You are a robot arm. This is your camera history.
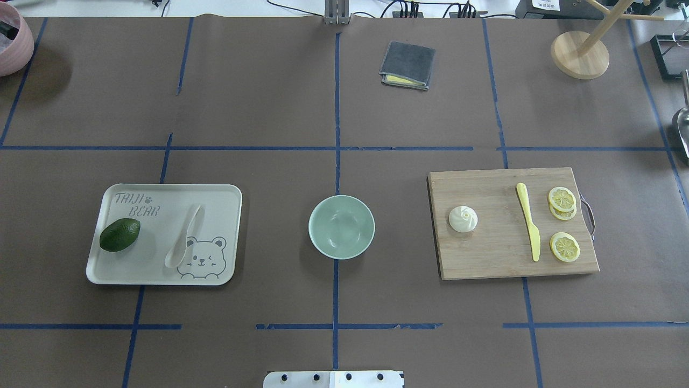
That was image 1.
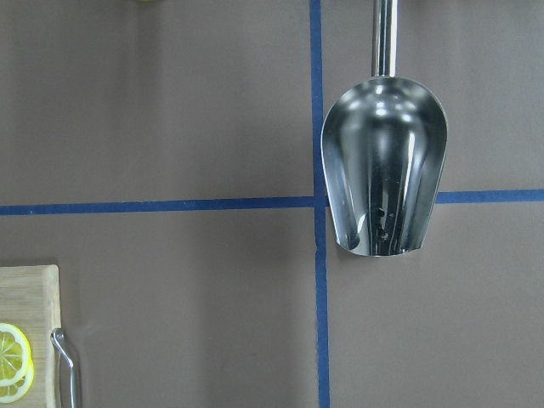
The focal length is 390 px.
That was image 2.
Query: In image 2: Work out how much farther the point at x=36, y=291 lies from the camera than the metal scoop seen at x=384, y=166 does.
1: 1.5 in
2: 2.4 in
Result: 2
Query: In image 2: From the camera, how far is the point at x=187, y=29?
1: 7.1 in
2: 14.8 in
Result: 2
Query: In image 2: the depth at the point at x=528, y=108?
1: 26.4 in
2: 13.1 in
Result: 2
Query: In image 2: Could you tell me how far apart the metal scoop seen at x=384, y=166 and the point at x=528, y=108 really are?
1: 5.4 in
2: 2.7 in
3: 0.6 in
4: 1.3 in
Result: 1
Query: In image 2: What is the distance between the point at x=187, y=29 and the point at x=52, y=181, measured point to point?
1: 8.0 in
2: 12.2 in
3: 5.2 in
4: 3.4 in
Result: 1
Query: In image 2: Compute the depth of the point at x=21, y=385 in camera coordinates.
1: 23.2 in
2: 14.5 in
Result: 2
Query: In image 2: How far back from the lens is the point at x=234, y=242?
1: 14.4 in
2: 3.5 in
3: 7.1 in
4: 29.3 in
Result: 1
